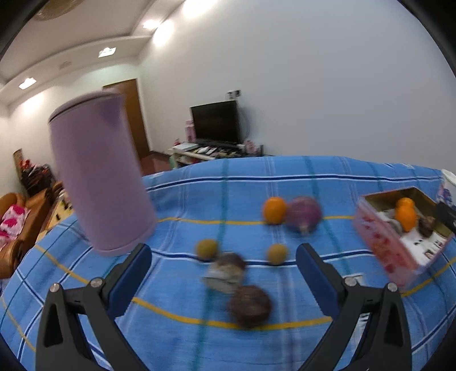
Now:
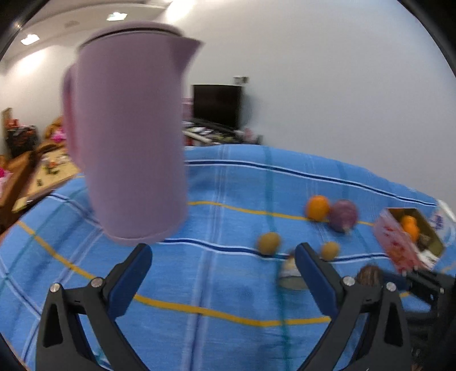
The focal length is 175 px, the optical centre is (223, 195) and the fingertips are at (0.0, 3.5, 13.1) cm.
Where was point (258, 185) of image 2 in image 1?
[215, 197]
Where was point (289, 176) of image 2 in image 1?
[246, 183]
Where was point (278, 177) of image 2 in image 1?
[235, 186]
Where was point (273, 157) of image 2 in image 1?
[230, 168]
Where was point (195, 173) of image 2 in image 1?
[164, 194]
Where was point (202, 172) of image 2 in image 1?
[169, 193]
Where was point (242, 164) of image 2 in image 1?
[200, 180]
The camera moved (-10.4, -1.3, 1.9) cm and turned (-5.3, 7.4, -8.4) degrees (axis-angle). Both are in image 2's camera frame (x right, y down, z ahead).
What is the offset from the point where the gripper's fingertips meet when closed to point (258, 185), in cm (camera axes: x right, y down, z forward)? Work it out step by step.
Same point in image 1: (215, 197)
Lens distortion: small
Corrected for the turn = (215, 197) rotated by (5.3, -7.4, 8.4) degrees = (193, 178)
Parallax in x = 193 - 258 = -65 px
Pixels from centre = 193 - 223 = -30 px
Depth = (focal length * move right - pixels from centre * move ahead) / parallax = (175 * (-10.4) - (-30) * 1.9) / (-65) = (-1820 - (-57)) / (-65) = -1763 / (-65) = 27.1 cm
Right of the camera: about 5.6 cm
Down from the camera: about -1.6 cm
Offset = (right, down, depth) - fingertips = (5.6, -1.6, 27.1) - (0.0, 3.5, 13.1) = (5.6, -5.1, 14.0) cm
If I closed now, would that point be between the fingertips? no
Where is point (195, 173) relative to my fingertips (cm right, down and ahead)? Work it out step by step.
Same point in image 1: (164, 194)
Lens distortion: small
Corrected for the turn = (164, 194) rotated by (5.3, -7.4, 8.4) degrees = (139, 166)
Parallax in x = 139 - 195 = -56 px
Pixels from centre = 139 - 223 = -84 px
Depth = (focal length * move right - pixels from centre * move ahead) / parallax = (175 * (-10.4) - (-84) * 1.9) / (-56) = (-1820 - (-159.6)) / (-56) = -1660.4 / (-56) = 29.7 cm
Right of the camera = (x - centre x) * depth / focal length = (195 - 223) * 29.7 / 175 = -4.8 cm
Down from the camera = (y - centre y) * depth / focal length = (173 - 195) * 29.7 / 175 = -3.7 cm
Offset = (right, down, depth) - fingertips = (-4.8, -3.7, 29.7) - (0.0, 3.5, 13.1) = (-4.8, -7.2, 16.6) cm
If I closed now, would that point be between the fingertips? no
